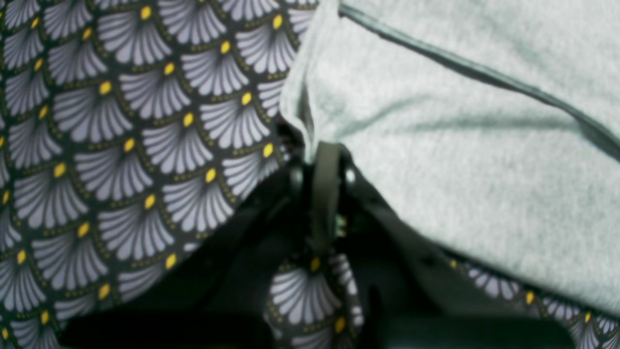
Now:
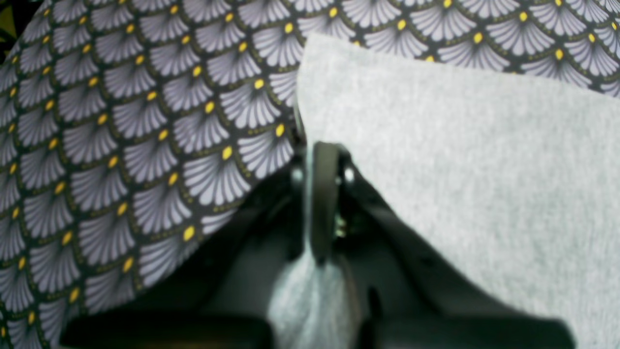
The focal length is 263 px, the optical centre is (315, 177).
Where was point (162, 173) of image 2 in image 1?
[76, 30]
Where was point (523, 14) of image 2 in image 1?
out of view
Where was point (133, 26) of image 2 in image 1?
out of view
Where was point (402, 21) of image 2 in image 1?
out of view
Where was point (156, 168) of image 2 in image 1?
[70, 24]
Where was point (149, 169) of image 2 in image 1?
[61, 25]
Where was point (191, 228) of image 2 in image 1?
[107, 84]
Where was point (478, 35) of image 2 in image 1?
out of view
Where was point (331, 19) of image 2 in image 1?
out of view
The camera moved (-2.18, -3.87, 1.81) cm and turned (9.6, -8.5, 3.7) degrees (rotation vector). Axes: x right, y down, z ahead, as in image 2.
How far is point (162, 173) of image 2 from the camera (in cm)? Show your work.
Match in image 1: (76, 30)
Lens distortion: small
Without the rotation = (76, 30) rotated by (-9.6, 8.5, -3.7) degrees = (145, 107)
Disparity in y = 107 - 173 = -66 px
Pixels from centre = 107 - 177 = -70 px
Depth = (focal length * move down - pixels from centre * move ahead) / disparity = (263 * (-3.87) - (-70) * 1.81) / (-66) = (-1017.81 - (-126.7)) / (-66) = -891.11 / (-66) = 13.5 cm
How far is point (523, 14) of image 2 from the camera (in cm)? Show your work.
Match in image 1: out of view, so can't triangulate
Estimated depth ~ 13.6 cm
